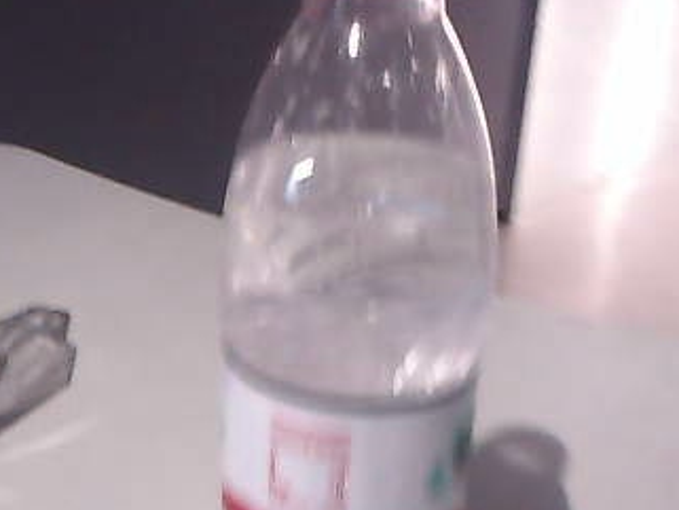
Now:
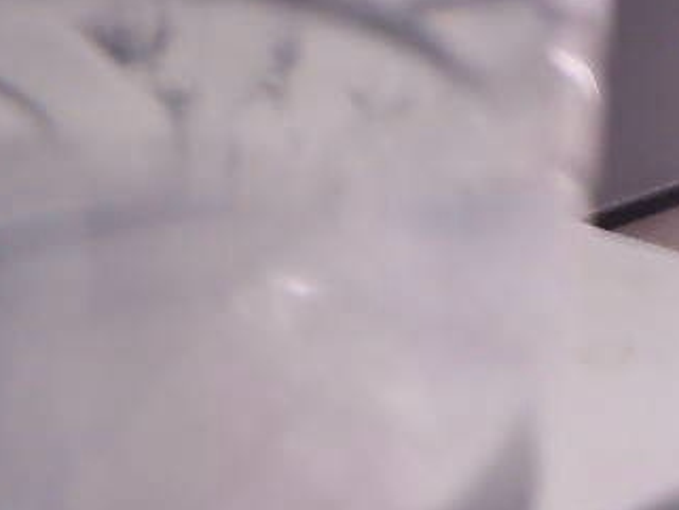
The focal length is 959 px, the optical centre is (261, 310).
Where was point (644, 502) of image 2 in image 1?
[479, 436]
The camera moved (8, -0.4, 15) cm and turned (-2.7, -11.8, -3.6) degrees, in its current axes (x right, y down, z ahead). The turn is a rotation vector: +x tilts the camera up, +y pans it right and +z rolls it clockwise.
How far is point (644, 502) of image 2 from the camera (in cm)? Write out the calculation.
Match in image 1: (479, 436)
Lens distortion: small
Corrected for the turn = (479, 436) rotated by (2.7, 11.8, 3.6) degrees = (690, 418)
Parallax in y = 418 - 502 = -84 px
Pixels from centre = 418 - 310 = 108 px
Depth = (focal length * move down - pixels from centre * move ahead) / parallax = (959 * (-0.4) - 108 * 15) / (-84) = (-383.6 - 1620) / (-84) = -2003.6 / (-84) = 23.9 cm
